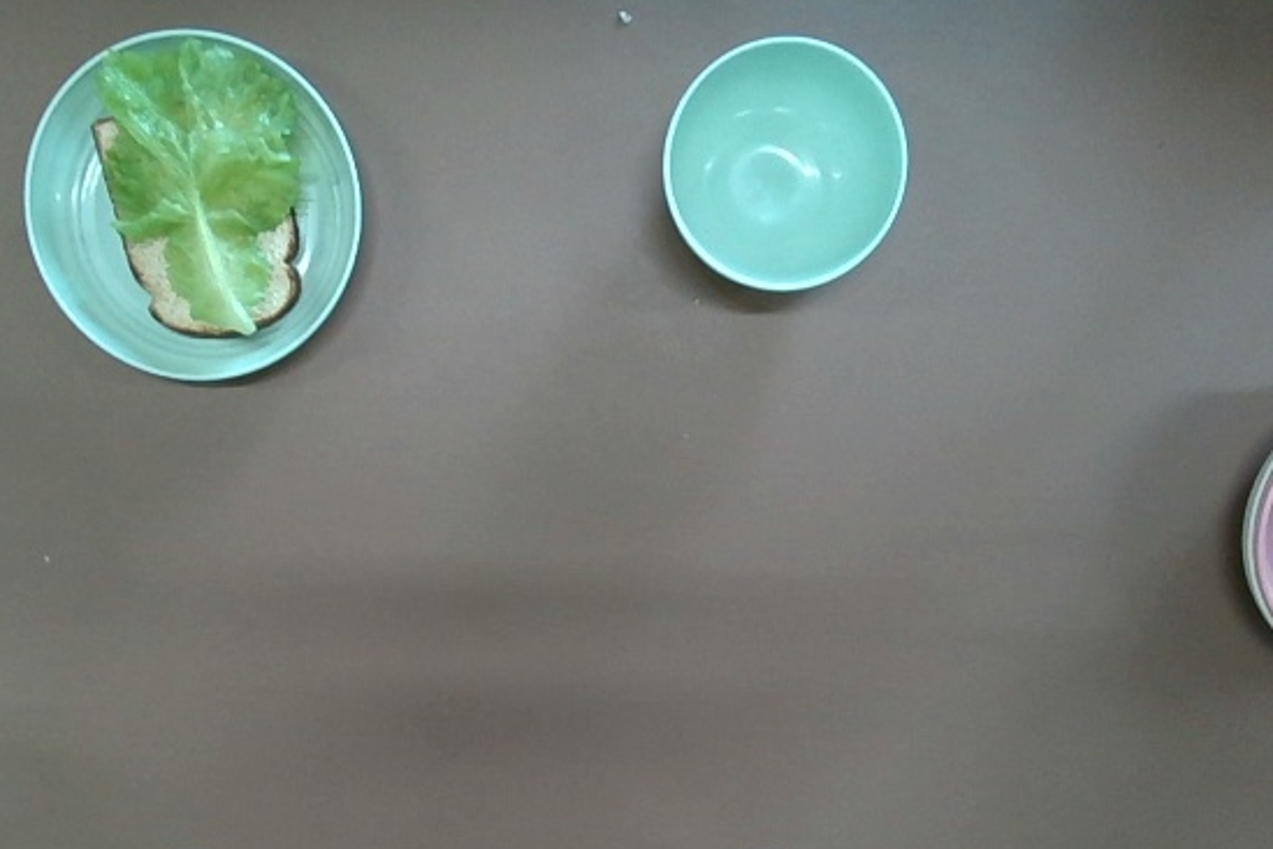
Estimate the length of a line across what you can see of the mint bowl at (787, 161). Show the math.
True span ~ 13.6 cm
Opposite edges: (664, 164), (907, 164)
Apparent span = 907 - 664 = 243 px
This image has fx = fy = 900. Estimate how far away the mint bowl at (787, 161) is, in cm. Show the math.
Depth = focal length * true span / apparent span = 900 * 13.6 / 243 = 50.4 cm
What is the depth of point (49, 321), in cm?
55.8
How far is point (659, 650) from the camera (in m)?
0.581
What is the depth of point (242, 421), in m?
0.565
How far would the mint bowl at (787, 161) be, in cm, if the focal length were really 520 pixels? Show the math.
Depth = focal length * true span / apparent span = 520 * 13.6 / 243 = 29.1 cm
